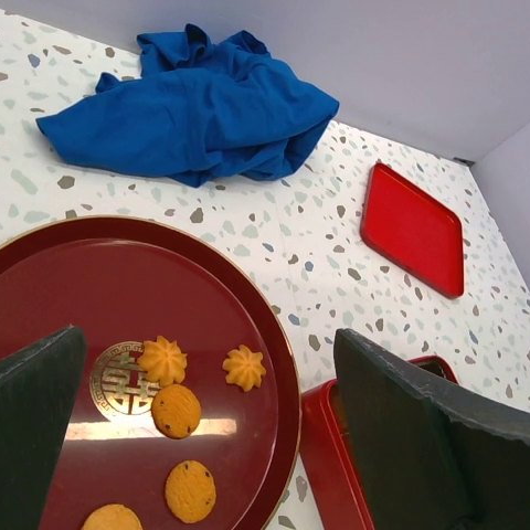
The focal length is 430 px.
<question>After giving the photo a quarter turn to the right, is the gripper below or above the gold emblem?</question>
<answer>below</answer>
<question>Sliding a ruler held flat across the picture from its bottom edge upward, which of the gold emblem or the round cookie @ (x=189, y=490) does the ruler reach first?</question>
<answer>the round cookie</answer>
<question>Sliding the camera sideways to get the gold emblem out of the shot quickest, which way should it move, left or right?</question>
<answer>right</answer>
